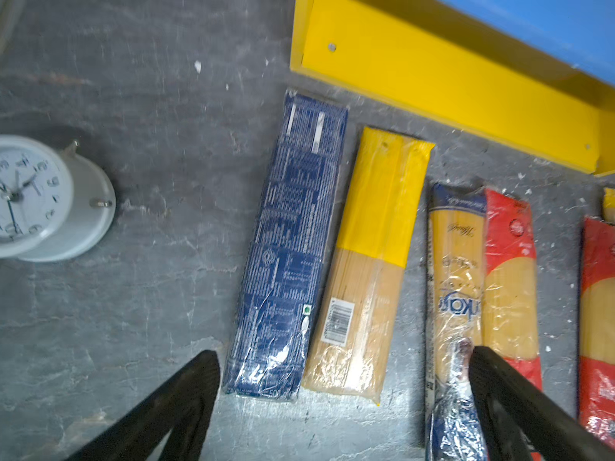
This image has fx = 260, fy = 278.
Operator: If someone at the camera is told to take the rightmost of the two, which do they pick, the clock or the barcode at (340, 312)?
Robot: the barcode
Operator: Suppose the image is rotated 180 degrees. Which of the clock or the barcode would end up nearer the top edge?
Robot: the barcode
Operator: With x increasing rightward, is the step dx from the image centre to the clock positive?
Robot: no
